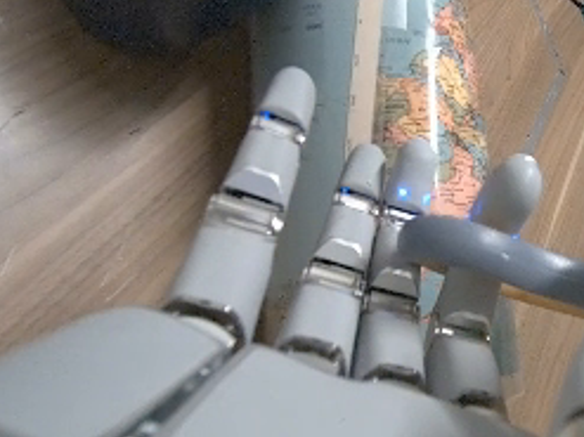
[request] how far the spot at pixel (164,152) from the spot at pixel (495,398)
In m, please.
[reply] roughly 0.277 m
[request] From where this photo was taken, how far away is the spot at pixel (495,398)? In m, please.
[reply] About 0.100 m.
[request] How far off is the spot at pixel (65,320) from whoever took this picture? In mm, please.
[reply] Estimated at 301 mm.
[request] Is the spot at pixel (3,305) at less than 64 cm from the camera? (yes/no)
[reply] yes
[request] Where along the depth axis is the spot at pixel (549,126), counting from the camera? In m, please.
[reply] The depth is 0.674 m.
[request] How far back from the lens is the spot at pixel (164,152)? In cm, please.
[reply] About 34.6 cm from the camera.
